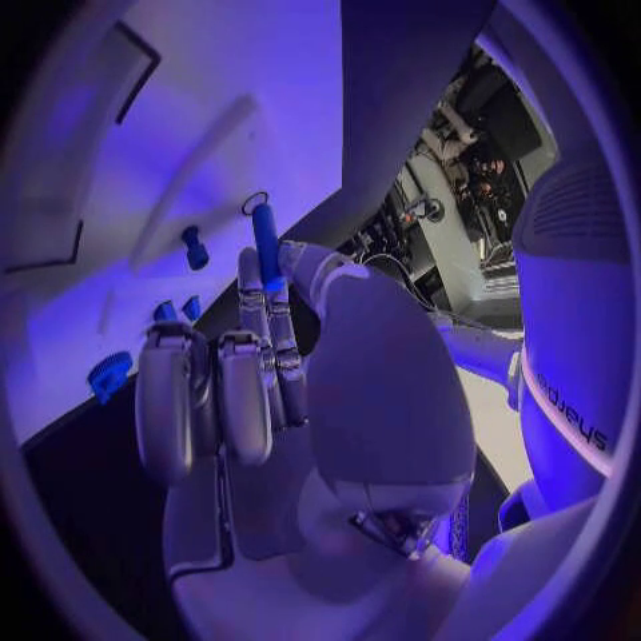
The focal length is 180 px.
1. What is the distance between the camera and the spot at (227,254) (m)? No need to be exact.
approx. 0.16 meters
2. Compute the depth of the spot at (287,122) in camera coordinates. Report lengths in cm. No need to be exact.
approx. 8 centimeters
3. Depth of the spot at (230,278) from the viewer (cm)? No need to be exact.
approx. 22 centimeters
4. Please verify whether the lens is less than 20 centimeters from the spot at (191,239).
yes
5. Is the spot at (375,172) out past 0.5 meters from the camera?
no
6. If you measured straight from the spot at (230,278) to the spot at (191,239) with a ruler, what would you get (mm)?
approx. 130 millimeters
